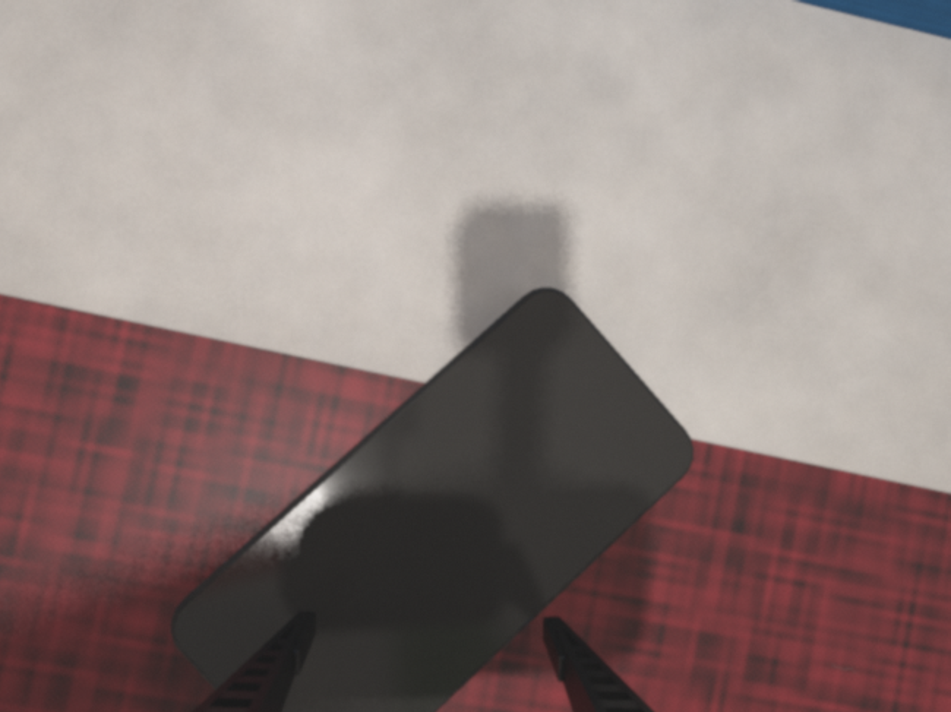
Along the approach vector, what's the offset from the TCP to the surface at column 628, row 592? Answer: ~18 mm
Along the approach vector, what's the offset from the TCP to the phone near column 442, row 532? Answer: ~8 mm
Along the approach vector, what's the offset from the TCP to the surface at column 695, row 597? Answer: ~20 mm
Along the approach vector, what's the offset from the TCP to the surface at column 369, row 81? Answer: ~34 mm
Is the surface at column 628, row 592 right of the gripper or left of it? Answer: right
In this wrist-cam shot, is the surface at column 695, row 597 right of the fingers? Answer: yes
